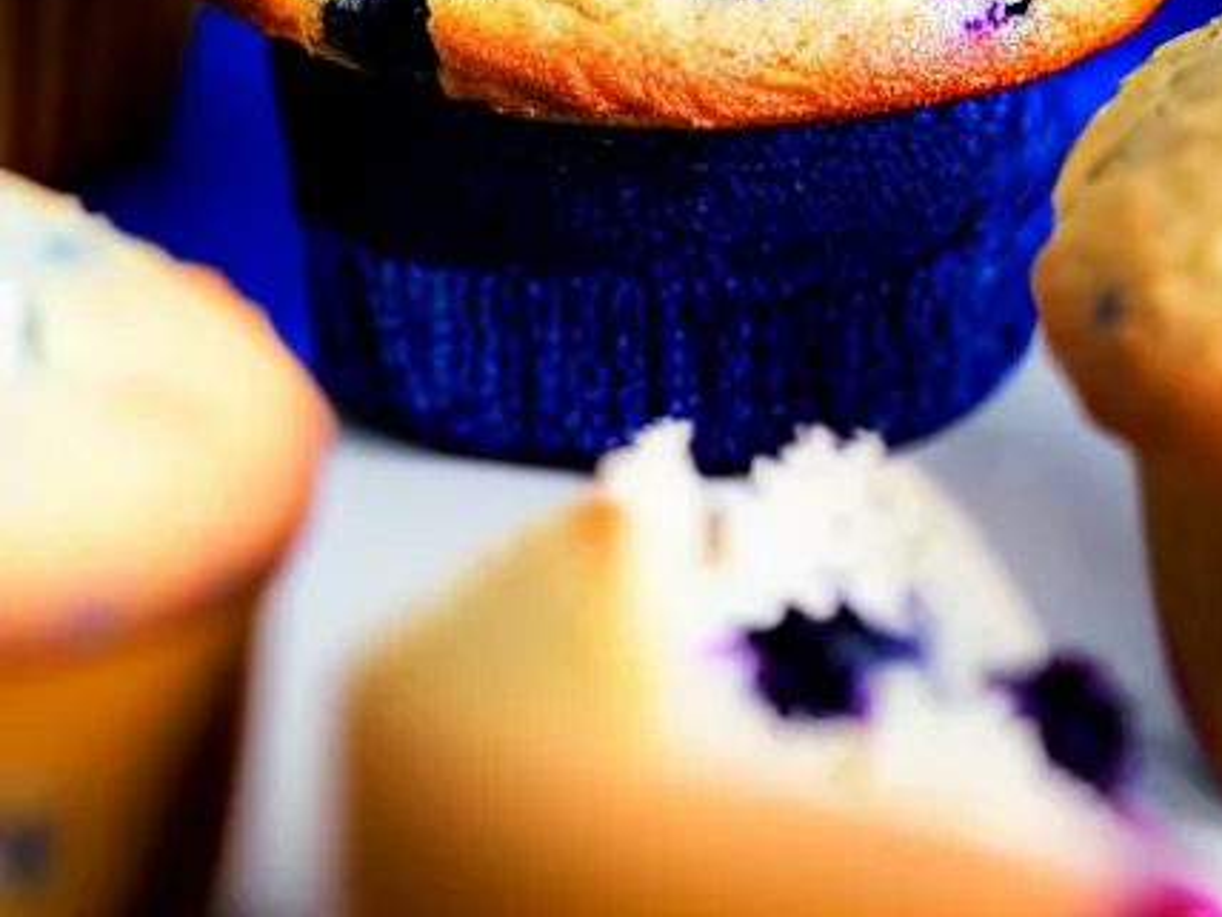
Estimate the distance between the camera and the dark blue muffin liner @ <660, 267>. 282 millimeters
